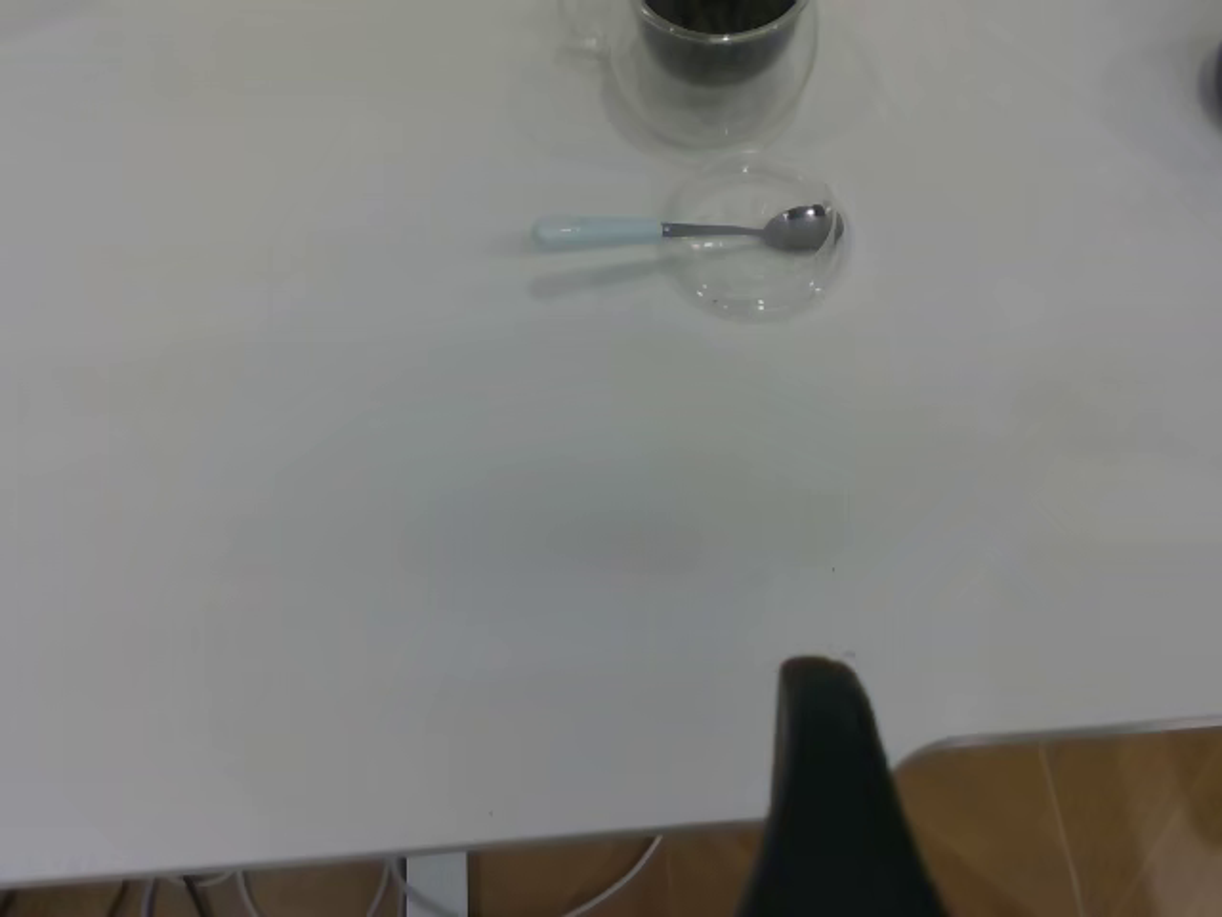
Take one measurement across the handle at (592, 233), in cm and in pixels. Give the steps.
True span: about 6.2 cm
Edge pixels: (533, 233), (661, 233)
Span in the image = 661 - 533 = 128 px
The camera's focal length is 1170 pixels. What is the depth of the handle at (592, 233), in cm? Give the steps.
Distance = focal length * true span / span in the image = 1170 * 6.2 / 128 = 56.7 cm
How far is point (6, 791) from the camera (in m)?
0.456
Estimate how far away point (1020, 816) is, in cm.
118.9
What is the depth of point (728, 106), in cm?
56.5
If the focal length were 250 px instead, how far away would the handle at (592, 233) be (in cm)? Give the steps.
Distance = focal length * true span / span in the image = 250 * 6.2 / 128 = 12.1 cm
